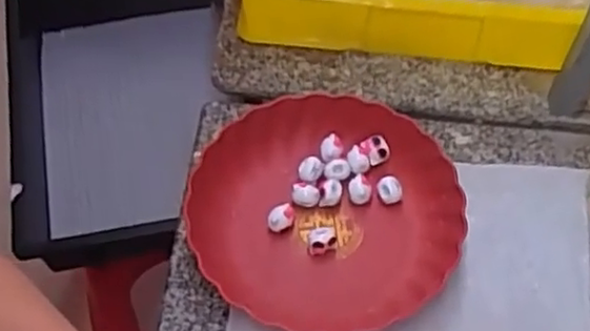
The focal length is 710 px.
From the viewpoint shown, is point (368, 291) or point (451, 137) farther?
point (451, 137)

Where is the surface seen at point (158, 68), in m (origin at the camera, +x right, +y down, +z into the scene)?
(-0.223, -0.157, 1.190)

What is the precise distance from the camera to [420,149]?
696 mm

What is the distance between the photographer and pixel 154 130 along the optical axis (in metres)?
1.217

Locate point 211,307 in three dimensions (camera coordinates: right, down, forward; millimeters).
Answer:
(-74, 127, 632)

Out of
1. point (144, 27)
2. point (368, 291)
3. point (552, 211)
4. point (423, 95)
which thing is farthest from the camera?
point (144, 27)

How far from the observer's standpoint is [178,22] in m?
1.159

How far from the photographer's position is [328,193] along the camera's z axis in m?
0.683

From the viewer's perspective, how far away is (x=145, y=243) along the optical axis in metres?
1.038

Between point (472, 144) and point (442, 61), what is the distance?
0.360ft

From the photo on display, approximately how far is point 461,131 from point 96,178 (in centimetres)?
69.9

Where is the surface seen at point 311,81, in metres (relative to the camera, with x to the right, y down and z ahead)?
(0.019, -0.091, 0.779)

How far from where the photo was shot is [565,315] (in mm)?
628

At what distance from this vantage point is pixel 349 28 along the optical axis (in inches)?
30.66

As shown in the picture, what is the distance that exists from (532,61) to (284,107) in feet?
0.926

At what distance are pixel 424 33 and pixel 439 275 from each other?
0.279m

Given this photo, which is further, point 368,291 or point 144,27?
point 144,27

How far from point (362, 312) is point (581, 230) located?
9.41 inches

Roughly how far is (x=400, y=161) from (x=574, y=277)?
198 mm

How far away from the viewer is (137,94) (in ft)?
3.959

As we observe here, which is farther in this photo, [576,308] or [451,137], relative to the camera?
[451,137]

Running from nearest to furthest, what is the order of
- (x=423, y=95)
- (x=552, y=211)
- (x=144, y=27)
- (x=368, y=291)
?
1. (x=368, y=291)
2. (x=552, y=211)
3. (x=423, y=95)
4. (x=144, y=27)

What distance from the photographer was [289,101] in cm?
70.4
